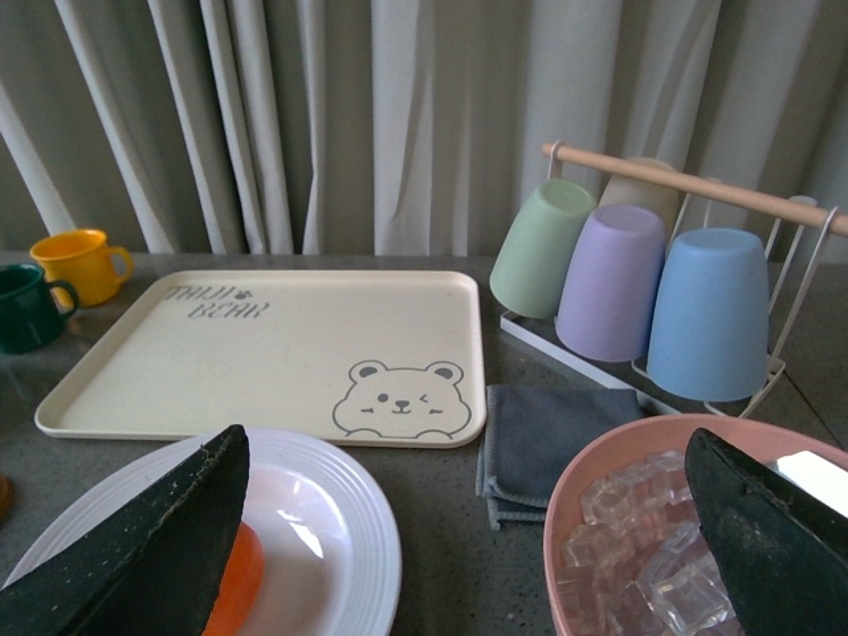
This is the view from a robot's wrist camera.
Q1. where's the plate at column 319, row 513 from the tool tip, lateral vertical and depth
1. 7.6 cm to the left, 20.8 cm up, 15.8 cm forward
2. 7.6 cm to the left, 20.8 cm down, 15.8 cm forward
3. 7.6 cm to the right, 20.8 cm up, 15.8 cm forward
4. 7.6 cm to the right, 20.8 cm down, 15.8 cm forward
A1. 2

Q2. I wonder which is closer to the gripper fingertips, the rack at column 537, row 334 or the orange.
1. the rack
2. the orange
A2. 2

